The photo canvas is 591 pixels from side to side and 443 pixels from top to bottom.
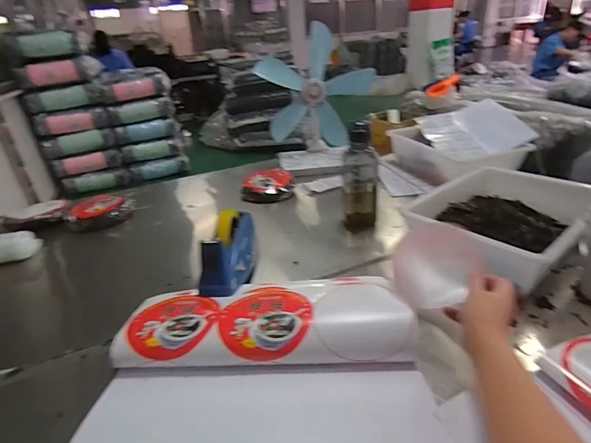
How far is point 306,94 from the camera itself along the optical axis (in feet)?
4.354

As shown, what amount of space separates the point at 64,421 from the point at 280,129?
1022 mm

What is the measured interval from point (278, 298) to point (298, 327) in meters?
0.075

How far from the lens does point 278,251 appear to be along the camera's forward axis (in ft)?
3.279

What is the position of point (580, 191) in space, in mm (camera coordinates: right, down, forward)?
(615, -64, 801)

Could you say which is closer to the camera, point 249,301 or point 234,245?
point 249,301

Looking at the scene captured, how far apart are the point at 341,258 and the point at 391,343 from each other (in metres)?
0.396

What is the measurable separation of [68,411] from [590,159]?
52.22 inches

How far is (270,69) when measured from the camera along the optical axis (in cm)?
129.7

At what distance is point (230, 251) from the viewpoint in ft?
2.287

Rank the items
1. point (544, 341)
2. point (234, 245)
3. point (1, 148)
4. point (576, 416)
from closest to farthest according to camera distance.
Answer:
point (576, 416)
point (544, 341)
point (234, 245)
point (1, 148)

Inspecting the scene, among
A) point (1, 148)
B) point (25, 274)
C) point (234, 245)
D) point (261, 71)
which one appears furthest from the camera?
point (1, 148)

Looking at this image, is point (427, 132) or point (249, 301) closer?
point (249, 301)

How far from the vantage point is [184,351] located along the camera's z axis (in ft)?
1.789

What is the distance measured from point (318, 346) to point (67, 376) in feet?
1.339

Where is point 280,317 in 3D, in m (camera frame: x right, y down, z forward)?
(-0.023, 0.146, 0.566)

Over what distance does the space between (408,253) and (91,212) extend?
883 mm

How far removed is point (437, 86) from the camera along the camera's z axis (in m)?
1.487

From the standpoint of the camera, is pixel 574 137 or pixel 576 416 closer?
pixel 576 416

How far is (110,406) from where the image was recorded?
1.614ft

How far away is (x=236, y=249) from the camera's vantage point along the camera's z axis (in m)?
0.710

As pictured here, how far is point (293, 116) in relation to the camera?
1282mm

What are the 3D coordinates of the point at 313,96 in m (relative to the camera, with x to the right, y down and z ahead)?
(0.062, -0.433, 1.281)
